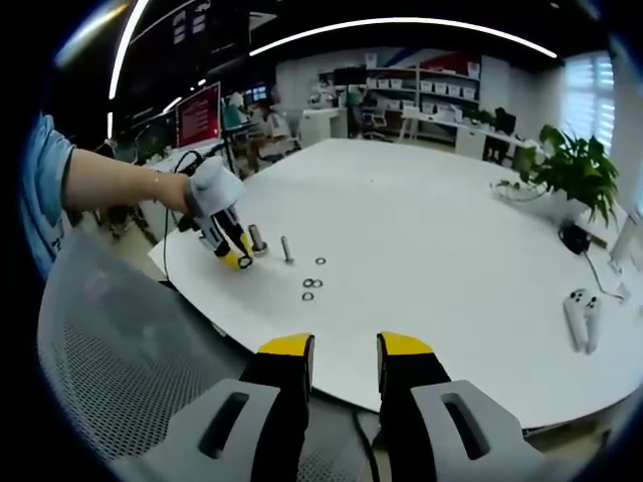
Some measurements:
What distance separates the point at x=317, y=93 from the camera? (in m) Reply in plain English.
The camera is separated from the point at x=317, y=93 by 4.410 m.
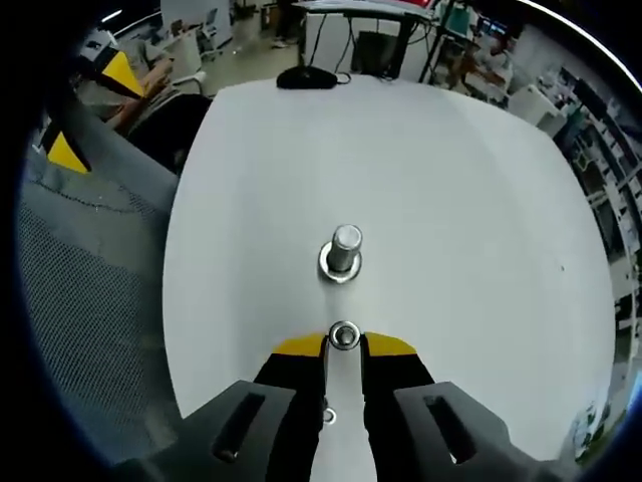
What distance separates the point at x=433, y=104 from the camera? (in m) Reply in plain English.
The camera is separated from the point at x=433, y=104 by 0.339 m.
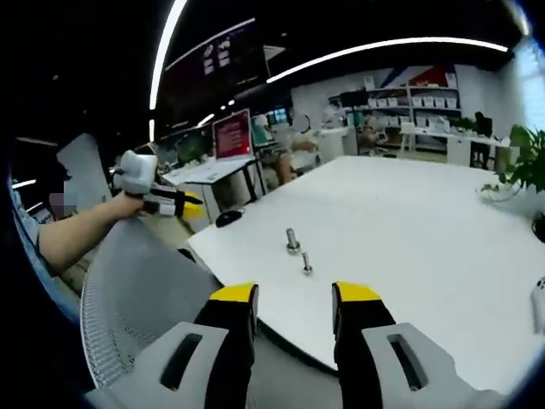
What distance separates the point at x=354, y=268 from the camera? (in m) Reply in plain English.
The camera is separated from the point at x=354, y=268 by 0.357 m.
